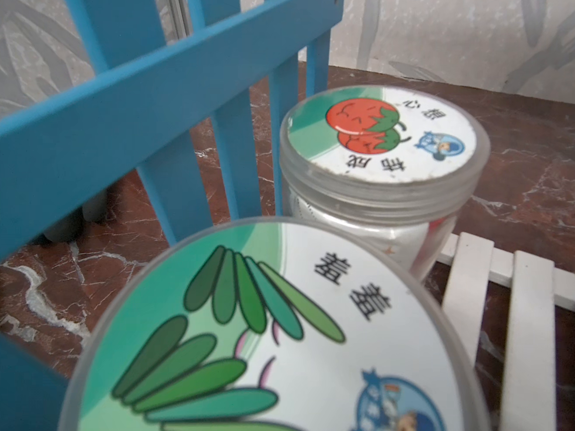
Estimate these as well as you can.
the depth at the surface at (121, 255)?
22.2 cm
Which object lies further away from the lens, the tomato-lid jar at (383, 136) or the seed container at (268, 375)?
the tomato-lid jar
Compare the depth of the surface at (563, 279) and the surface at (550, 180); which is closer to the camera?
the surface at (563, 279)
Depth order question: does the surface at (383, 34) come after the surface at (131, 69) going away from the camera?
yep
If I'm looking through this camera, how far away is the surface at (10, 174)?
5.4 cm
